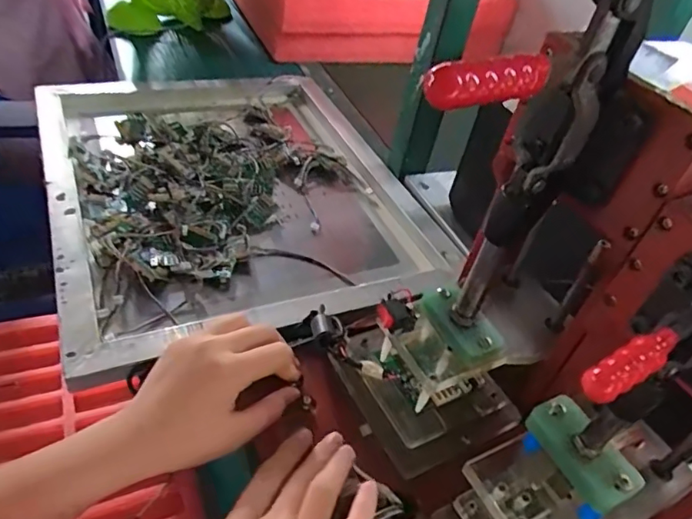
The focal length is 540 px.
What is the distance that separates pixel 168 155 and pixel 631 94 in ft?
1.703

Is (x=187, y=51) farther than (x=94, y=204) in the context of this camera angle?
Yes

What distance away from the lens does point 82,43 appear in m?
1.247

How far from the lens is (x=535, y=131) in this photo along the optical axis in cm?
27.6

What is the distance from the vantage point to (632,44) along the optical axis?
245 mm

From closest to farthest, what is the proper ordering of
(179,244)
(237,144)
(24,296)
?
(179,244)
(237,144)
(24,296)

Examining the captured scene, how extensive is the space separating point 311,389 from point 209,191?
31.0cm

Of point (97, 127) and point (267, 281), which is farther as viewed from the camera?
point (97, 127)

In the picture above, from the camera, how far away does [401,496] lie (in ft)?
1.127

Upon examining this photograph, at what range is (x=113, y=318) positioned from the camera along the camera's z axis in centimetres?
49.4

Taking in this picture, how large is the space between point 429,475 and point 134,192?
17.10 inches

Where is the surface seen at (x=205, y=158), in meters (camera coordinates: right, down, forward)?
(-0.176, -0.127, 0.673)

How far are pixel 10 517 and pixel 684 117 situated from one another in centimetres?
42.1

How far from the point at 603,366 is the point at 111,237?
1.567ft

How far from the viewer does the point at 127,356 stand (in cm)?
44.6

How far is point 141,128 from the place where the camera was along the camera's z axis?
676 mm

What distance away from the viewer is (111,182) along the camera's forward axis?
2.012ft

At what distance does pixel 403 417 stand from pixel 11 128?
1.513 metres

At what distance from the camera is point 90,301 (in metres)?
0.481

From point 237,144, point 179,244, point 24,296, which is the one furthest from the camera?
point 24,296

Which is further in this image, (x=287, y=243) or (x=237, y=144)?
(x=237, y=144)

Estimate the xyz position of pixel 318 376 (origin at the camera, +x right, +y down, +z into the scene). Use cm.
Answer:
(-2.0, 8.7, 40.0)

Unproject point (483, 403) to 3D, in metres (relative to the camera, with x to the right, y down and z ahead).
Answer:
(0.097, 0.102, 0.380)
